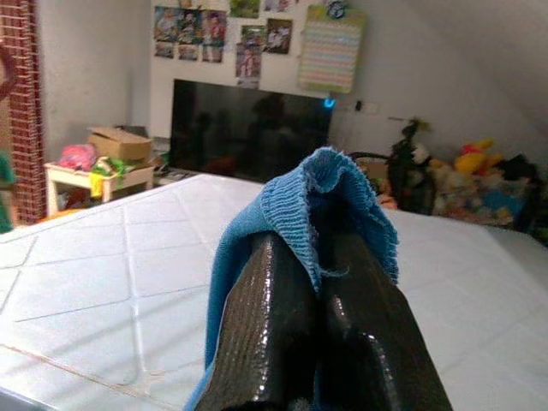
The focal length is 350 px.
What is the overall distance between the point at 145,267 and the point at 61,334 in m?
0.134

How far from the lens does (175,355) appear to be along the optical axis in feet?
0.931

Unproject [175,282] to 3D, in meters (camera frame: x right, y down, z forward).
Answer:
(-0.110, 0.091, 0.391)

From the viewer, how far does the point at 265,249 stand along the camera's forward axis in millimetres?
70

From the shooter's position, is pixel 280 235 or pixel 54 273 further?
pixel 54 273

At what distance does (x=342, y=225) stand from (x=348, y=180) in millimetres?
11

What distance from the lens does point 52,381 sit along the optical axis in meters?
0.244

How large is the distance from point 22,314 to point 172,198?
421 mm

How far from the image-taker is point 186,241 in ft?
1.673

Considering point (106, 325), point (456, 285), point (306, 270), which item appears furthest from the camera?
point (456, 285)

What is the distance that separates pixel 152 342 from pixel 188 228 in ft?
0.917

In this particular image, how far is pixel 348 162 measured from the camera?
0.082 metres

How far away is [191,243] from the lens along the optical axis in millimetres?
503

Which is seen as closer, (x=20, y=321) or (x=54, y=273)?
(x=20, y=321)

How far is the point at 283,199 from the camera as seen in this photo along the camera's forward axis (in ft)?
0.243

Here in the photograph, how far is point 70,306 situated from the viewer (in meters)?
0.323

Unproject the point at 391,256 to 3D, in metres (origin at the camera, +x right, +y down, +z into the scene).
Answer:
(0.030, 0.014, 0.089)

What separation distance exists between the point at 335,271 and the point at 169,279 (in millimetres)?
364

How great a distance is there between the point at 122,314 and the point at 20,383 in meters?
0.092

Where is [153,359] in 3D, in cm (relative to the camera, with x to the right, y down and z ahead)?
(-9.5, 12.5, 27.7)

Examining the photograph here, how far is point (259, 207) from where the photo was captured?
0.262 feet

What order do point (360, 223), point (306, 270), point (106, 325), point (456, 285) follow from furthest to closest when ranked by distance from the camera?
1. point (456, 285)
2. point (106, 325)
3. point (360, 223)
4. point (306, 270)

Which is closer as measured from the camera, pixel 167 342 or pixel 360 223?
pixel 360 223
